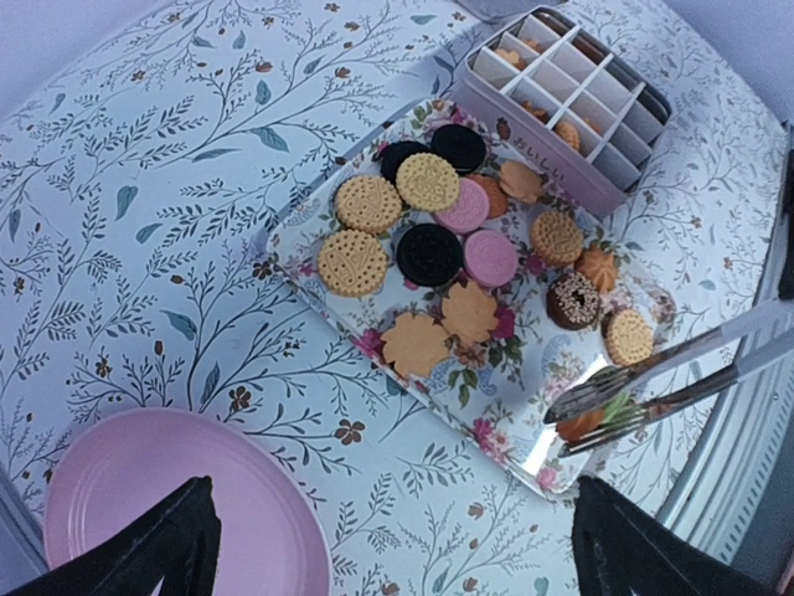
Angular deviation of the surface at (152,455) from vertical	71 degrees
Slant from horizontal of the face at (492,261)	2 degrees
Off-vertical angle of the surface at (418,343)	85 degrees
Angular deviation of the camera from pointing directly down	19 degrees
